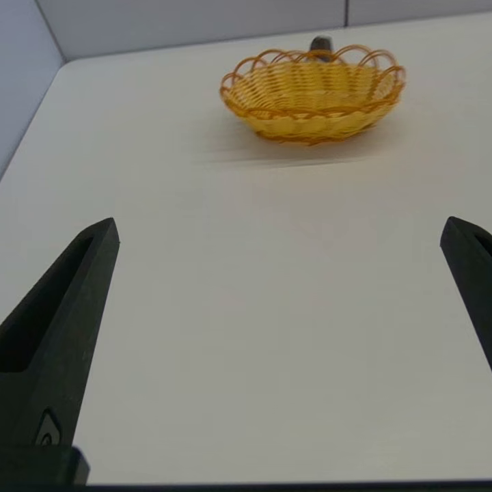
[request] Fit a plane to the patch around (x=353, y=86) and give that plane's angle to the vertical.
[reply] 38 deg.
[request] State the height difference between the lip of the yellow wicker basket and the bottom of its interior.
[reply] 0.040 m.
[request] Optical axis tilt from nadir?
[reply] 40 deg.
